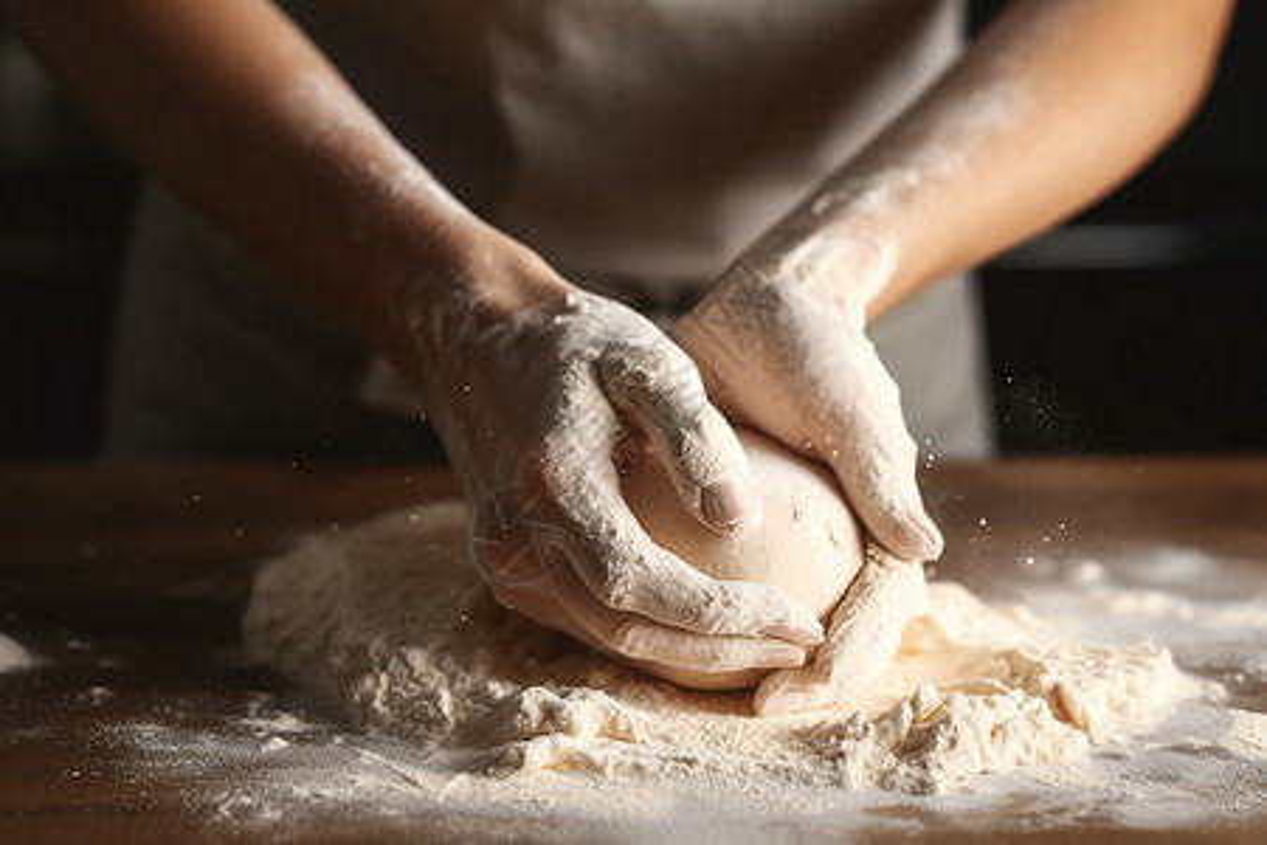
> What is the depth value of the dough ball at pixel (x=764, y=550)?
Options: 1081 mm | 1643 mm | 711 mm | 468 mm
1081 mm
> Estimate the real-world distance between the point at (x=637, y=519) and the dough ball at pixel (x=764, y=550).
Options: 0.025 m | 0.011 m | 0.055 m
0.055 m
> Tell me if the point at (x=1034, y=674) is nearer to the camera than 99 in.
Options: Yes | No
Yes
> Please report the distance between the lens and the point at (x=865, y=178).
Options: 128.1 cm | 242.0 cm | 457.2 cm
128.1 cm
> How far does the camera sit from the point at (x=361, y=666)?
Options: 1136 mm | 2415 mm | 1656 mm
1136 mm
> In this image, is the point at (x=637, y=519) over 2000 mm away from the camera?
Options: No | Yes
No
